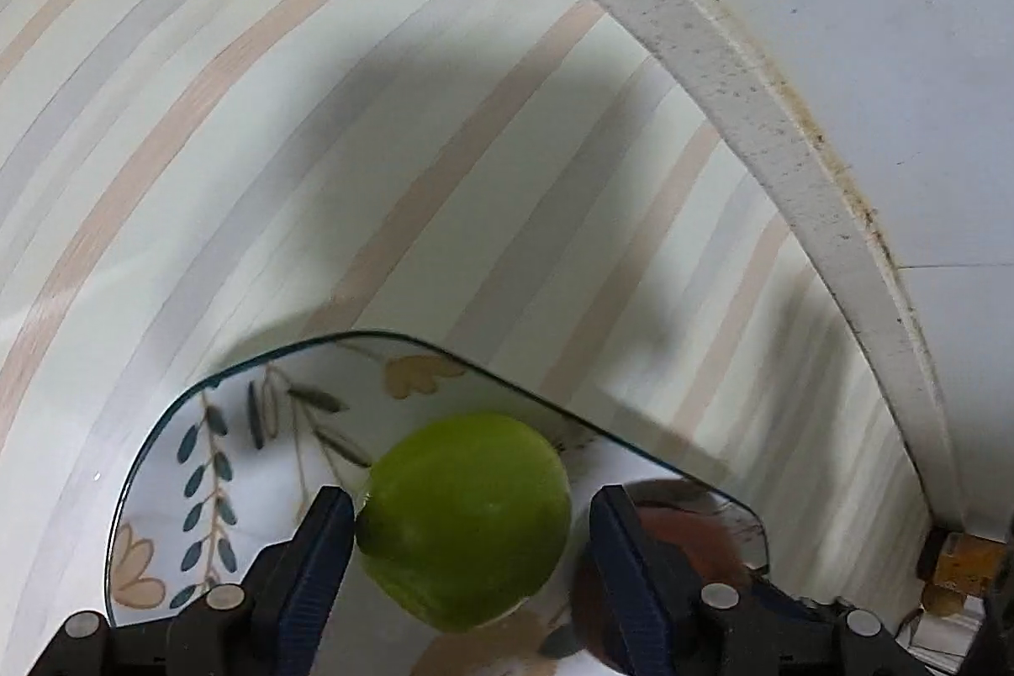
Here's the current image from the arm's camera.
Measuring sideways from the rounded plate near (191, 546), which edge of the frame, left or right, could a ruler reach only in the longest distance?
right
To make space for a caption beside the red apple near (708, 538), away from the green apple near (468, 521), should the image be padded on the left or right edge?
right
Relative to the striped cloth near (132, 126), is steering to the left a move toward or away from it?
toward
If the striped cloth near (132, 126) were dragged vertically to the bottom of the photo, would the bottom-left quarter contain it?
yes
